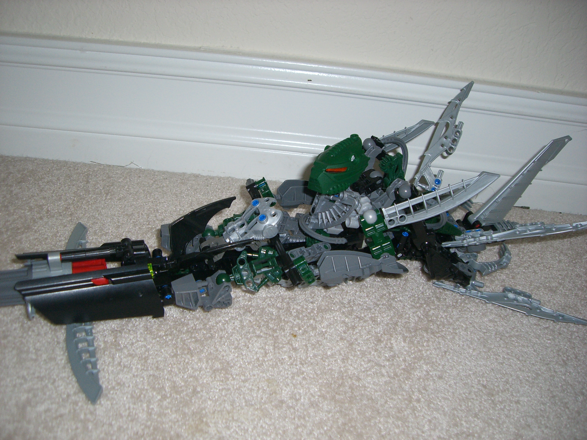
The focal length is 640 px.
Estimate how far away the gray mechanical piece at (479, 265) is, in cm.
50.5
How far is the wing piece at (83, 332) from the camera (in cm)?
42.2
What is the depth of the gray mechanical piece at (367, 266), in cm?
46.8
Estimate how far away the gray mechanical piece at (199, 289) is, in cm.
43.7
